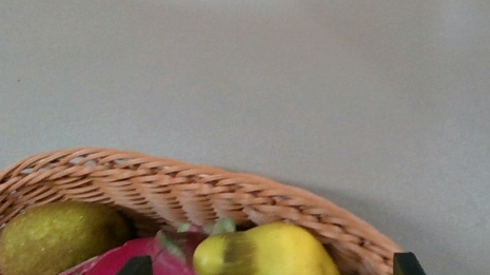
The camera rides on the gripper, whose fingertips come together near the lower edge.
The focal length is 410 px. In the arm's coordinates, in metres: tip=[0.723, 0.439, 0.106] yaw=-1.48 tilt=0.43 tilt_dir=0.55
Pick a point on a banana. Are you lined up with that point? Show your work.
Banana: pixel (285, 266)
Where the gripper would land: (286, 258)
Error right in the image ≈ 0.000 m
Error up in the image ≈ -0.003 m
Image right, in the arm's axes = (cos(yaw), sin(yaw)) = (cos(-1.48), sin(-1.48)) = (0.091, -0.996)
Image up, in the arm's axes = (-sin(yaw), cos(yaw)) = (0.996, 0.091)
Move = error right * image right + error up * image up = 0.000 * (0.091, -0.996) + (-0.003) * (0.996, 0.091) = (-0.003, 0.000) m
New position = tip + move = (0.723, 0.439) + (-0.003, 0.000) = (0.720, 0.439) m
Distance to move = sqrt((-0.003)^2 + 0.000^2) = 0.003 m
Lined up (within 0.02 m)? 0.003 < 0.02, so yes
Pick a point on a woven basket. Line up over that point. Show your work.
Woven basket: pixel (161, 192)
Where the gripper would land: (286, 258)
Error right in the image ≈ -0.082 m
Error up in the image ≈ 0.035 m
Image right, in the arm's axes = (cos(yaw), sin(yaw)) = (cos(-1.48), sin(-1.48)) = (0.091, -0.996)
Image up, in the arm's axes = (-sin(yaw), cos(yaw)) = (0.996, 0.091)
Move = error right * image right + error up * image up = -0.082 * (0.091, -0.996) + 0.035 * (0.996, 0.091) = (0.027, 0.085) m
New position = tip + move = (0.723, 0.439) + (0.027, 0.085) = (0.750, 0.524) m
Distance to move = sqrt(0.027^2 + 0.085^2) = 0.089 m
Lined up to begin with (within 0.02 m)? 0.089 >= 0.02, so no
